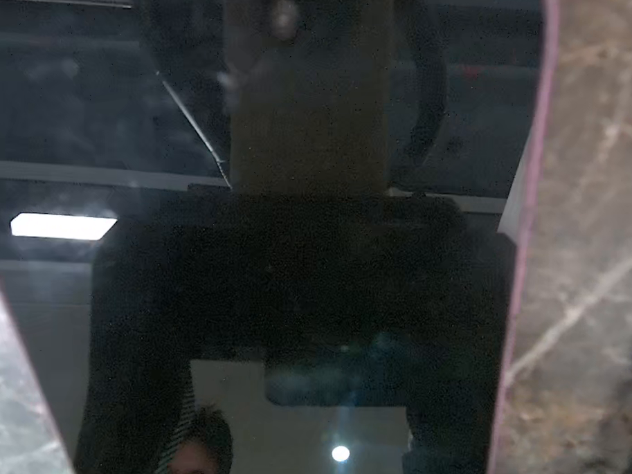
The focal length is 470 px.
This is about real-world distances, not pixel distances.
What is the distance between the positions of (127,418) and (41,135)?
45 mm

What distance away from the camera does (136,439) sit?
79 millimetres

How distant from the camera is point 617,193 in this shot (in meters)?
0.070

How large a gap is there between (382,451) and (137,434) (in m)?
0.044

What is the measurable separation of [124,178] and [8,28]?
0.022 meters

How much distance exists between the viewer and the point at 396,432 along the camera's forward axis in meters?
0.081

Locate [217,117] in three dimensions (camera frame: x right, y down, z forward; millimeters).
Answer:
(-13, -15, 63)

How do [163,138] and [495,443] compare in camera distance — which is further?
[495,443]

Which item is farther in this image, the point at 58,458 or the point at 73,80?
the point at 58,458

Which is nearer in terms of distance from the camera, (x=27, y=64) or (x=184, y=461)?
(x=27, y=64)

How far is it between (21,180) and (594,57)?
79 mm

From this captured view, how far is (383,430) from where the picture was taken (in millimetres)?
81

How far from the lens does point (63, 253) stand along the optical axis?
0.222ft

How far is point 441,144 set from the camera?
66 millimetres

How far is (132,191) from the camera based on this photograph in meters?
0.065

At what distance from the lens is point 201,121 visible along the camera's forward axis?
0.063m

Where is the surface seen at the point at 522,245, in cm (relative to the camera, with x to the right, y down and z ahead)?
(3.1, 0.1, 7.2)

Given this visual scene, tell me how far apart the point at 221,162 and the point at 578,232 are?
0.177 ft

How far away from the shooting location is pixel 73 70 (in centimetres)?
6.0

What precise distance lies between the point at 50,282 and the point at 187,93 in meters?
0.035

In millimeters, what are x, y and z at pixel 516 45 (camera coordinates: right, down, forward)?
(25, -23, 62)
